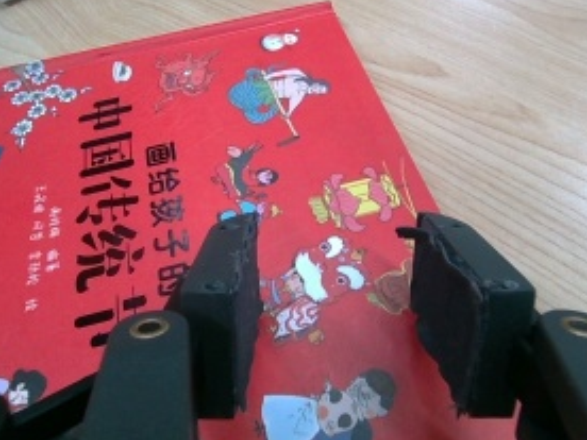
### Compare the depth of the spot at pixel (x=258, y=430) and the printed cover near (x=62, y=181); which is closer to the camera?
The spot at pixel (x=258, y=430) is nearer.

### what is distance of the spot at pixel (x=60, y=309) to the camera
Roughly 11.9 cm.

